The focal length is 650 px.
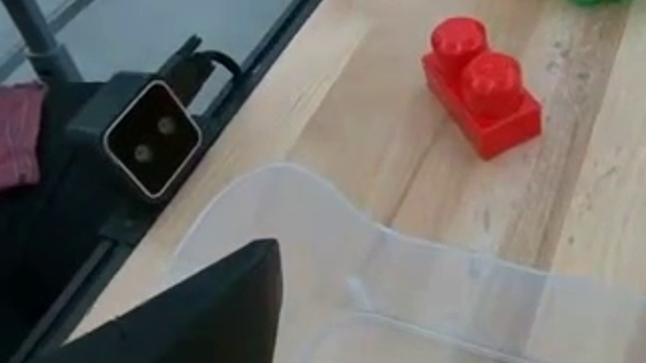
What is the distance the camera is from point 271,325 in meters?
0.104

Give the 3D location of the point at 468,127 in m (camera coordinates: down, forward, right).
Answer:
(-0.025, 0.290, 0.067)

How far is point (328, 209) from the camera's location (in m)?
0.299

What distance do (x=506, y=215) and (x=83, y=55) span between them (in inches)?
76.57

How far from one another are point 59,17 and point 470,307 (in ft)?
7.227

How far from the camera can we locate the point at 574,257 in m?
0.244

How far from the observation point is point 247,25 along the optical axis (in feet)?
6.187

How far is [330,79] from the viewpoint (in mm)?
356

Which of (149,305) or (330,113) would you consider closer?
(149,305)

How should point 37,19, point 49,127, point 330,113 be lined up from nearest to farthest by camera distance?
point 330,113, point 49,127, point 37,19

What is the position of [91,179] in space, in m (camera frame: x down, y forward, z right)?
(-0.003, 0.654, -0.212)

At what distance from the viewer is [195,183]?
0.338 m

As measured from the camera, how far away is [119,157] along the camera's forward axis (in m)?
0.304

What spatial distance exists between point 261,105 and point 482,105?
0.433ft

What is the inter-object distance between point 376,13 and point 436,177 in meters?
0.135

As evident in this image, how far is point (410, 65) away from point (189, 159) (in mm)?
123

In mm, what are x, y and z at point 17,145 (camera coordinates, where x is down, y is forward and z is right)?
(-35, 666, -281)

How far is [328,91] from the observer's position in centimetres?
35.1

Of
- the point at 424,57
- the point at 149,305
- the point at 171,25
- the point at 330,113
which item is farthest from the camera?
the point at 171,25

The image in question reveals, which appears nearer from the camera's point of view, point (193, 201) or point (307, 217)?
point (307, 217)

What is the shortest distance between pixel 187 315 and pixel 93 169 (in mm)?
250

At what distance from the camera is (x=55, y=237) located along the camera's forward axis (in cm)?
63.6

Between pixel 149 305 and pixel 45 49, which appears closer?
pixel 149 305
